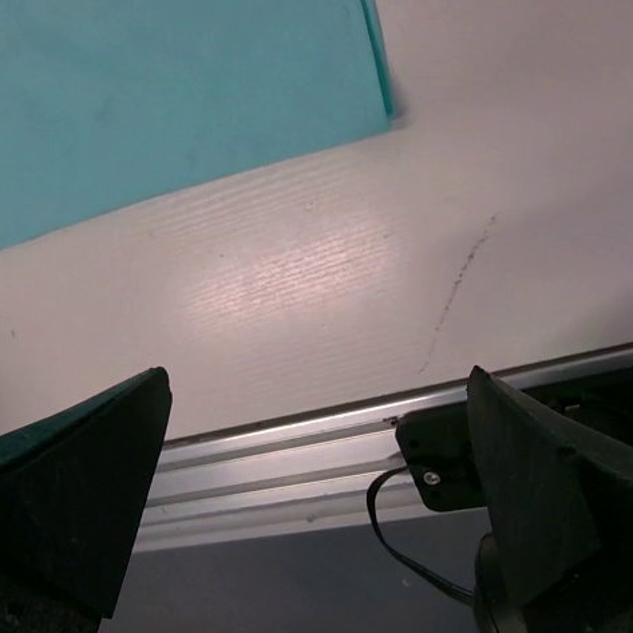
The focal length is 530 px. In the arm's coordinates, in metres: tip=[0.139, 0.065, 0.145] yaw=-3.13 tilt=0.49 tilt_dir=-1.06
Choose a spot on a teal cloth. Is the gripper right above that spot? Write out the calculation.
Teal cloth: pixel (48, 114)
Spot straight below the gripper: (395, 237)
Offset right in the image ≈ -0.195 m
Offset up in the image ≈ 0.058 m
Image right, in the arm's axes = (cos(yaw), sin(yaw)) = (cos(-3.13), sin(-3.13)) = (-1.000, -0.012)
Image up, in the arm's axes = (-sin(yaw), cos(yaw)) = (0.012, -1.000)
Move = offset right · image right + offset up · image up = -0.195 · (-1.000, -0.012) + 0.058 · (0.012, -1.000) = (0.196, -0.056) m
Target = tip + move = (0.139, 0.065) + (0.196, -0.056) = (0.335, 0.009) m
Length of the move = √(0.196² + (-0.056)²) = 0.204 m
Lined up (within 0.02 m)? 0.204 ≥ 0.02, so no
